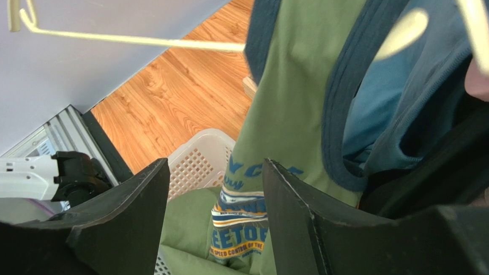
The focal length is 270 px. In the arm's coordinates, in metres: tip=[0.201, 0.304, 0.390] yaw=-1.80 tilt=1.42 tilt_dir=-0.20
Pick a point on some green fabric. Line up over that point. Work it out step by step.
Green fabric: pixel (205, 244)
Where the gripper would land: (267, 254)
Error right in the image ~ -0.096 m
Error up in the image ~ 0.012 m
Image right, in the arm's axes = (cos(yaw), sin(yaw)) = (cos(-1.80), sin(-1.80)) = (-0.227, -0.974)
Image up, in the arm's axes = (-sin(yaw), cos(yaw)) = (0.974, -0.227)
Move = error right * image right + error up * image up = -0.096 * (-0.227, -0.974) + 0.012 * (0.974, -0.227) = (0.033, 0.091) m
New position = tip + move = (0.201, 0.304) + (0.033, 0.091) = (0.234, 0.395) m
Distance to move = sqrt(0.033**2 + 0.091**2) = 0.097 m
Lined up already (within 0.02 m)? 0.097 >= 0.02, so no
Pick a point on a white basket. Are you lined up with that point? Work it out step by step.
White basket: pixel (197, 161)
Where the gripper would land: (267, 254)
Error right in the image ~ -0.108 m
Error up in the image ~ 0.155 m
Image right, in the arm's axes = (cos(yaw), sin(yaw)) = (cos(-1.80), sin(-1.80)) = (-0.227, -0.974)
Image up, in the arm's axes = (-sin(yaw), cos(yaw)) = (0.974, -0.227)
Move = error right * image right + error up * image up = -0.108 * (-0.227, -0.974) + 0.155 * (0.974, -0.227) = (0.175, 0.070) m
New position = tip + move = (0.201, 0.304) + (0.175, 0.070) = (0.376, 0.374) m
Distance to move = sqrt(0.175**2 + 0.070**2) = 0.188 m
Lined up (within 0.02 m)? 0.188 >= 0.02, so no
